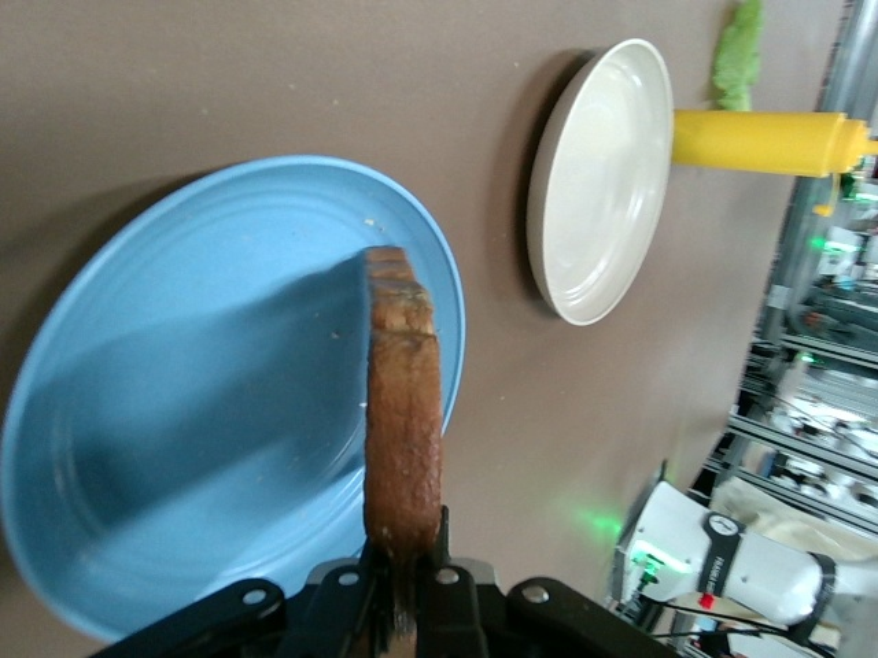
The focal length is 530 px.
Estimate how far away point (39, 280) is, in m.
0.16
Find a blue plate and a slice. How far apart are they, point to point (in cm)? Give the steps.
Blue plate: at (165, 411), depth ≈ 19.0 cm
Slice: at (404, 411), depth ≈ 12.9 cm
Gap across the image ≈ 9.1 cm
Depth gap = 19.0 - 12.9 = 6.1 cm
Straight-line distance = sqrt(gap across the image^2 + depth gap^2) = sqrt(9.1^2 + 6.1^2) = 11.0 cm
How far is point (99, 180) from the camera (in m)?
0.16
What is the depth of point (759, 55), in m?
0.65
